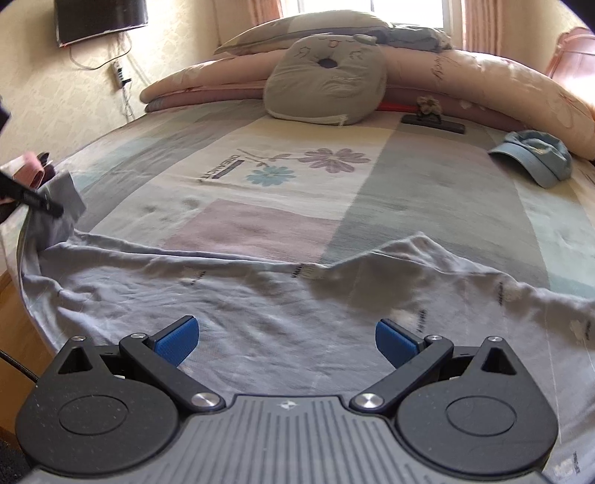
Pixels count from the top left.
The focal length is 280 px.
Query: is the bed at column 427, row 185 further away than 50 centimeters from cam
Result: no
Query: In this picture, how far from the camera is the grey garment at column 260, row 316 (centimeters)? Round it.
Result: 20 centimeters
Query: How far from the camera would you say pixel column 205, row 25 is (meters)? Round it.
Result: 1.79 meters
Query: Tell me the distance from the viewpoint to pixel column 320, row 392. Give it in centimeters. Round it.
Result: 16 centimeters
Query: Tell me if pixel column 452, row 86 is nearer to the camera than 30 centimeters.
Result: no
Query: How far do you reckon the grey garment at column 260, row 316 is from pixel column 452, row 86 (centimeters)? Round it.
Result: 76 centimeters
